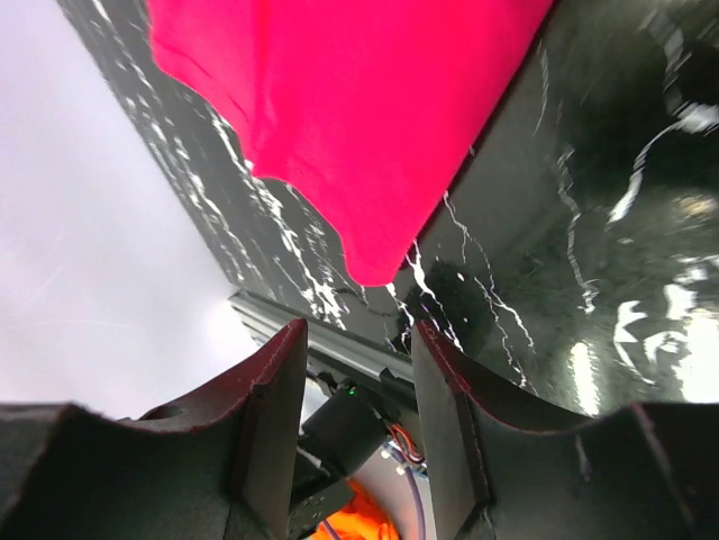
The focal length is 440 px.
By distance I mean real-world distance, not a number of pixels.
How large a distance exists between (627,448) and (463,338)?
0.218 meters

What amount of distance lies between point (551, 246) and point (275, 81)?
0.153 meters

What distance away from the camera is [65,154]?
0.481 metres

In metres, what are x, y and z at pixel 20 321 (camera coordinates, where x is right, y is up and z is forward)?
(-0.385, -0.052, 0.487)

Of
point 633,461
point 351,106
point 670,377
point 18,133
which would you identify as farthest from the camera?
point 18,133

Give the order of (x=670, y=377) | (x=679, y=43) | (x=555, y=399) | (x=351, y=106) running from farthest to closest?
1. (x=555, y=399)
2. (x=351, y=106)
3. (x=670, y=377)
4. (x=679, y=43)

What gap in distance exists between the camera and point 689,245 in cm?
13.1

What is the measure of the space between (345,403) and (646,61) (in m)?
0.331

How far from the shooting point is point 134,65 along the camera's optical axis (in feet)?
1.256

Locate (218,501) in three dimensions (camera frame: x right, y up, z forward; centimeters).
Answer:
(-2.1, -3.2, 6.2)

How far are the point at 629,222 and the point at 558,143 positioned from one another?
0.034 m

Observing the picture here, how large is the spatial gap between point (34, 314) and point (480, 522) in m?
0.576

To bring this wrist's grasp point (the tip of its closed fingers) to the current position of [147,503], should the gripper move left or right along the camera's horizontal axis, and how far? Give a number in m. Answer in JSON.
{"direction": "left", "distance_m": 0.022}

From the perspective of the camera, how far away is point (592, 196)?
0.144 meters

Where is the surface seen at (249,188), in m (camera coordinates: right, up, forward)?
(-0.091, 0.069, 0.351)

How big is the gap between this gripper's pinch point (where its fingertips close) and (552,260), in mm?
83

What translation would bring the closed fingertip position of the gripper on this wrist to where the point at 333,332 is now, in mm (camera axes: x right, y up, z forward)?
(-27, -34, 256)

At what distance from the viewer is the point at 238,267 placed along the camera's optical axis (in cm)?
51.0

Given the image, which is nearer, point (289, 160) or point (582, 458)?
point (582, 458)

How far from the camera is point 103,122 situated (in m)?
0.491

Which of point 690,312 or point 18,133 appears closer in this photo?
point 690,312

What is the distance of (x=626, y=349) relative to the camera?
170 millimetres

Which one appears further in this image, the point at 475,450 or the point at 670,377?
the point at 670,377

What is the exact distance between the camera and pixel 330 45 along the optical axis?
0.185 metres

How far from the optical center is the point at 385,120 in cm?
19.0

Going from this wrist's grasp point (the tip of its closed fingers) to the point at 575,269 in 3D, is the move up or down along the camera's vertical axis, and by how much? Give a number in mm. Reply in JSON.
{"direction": "up", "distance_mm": 21}

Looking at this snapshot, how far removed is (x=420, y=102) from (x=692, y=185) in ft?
0.311
